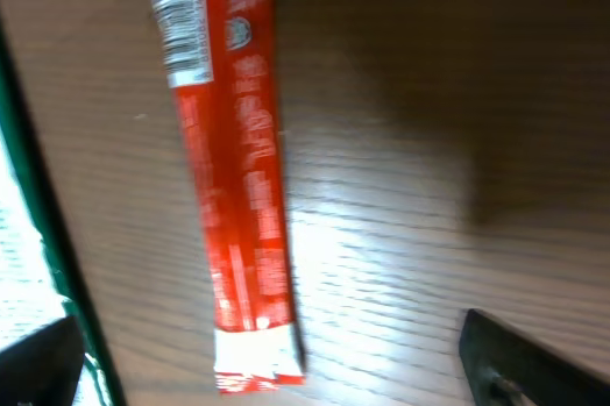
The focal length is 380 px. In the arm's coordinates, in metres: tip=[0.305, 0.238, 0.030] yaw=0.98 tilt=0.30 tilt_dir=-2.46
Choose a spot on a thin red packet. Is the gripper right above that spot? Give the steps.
Thin red packet: pixel (218, 30)
Spot straight below the gripper: (299, 267)
Gap right in the picture ≈ -0.027 m
Gap up in the picture ≈ 0.076 m
Picture right, in the arm's axes = (cos(yaw), sin(yaw)) = (cos(0.98), sin(0.98)) = (0.557, 0.830)
Picture up, in the arm's axes = (-sin(yaw), cos(yaw)) = (-0.830, 0.557)
Move = gap right × picture right + gap up × picture up = -0.027 × (0.557, 0.830) + 0.076 × (-0.830, 0.557) = (-0.078, 0.020) m
Target = tip + move = (0.305, 0.238) + (-0.078, 0.020) = (0.227, 0.258) m
Distance to move = √((-0.078)² + 0.020²) = 0.081 m
Lined up (within 0.02 m)? 0.081 ≥ 0.02, so no
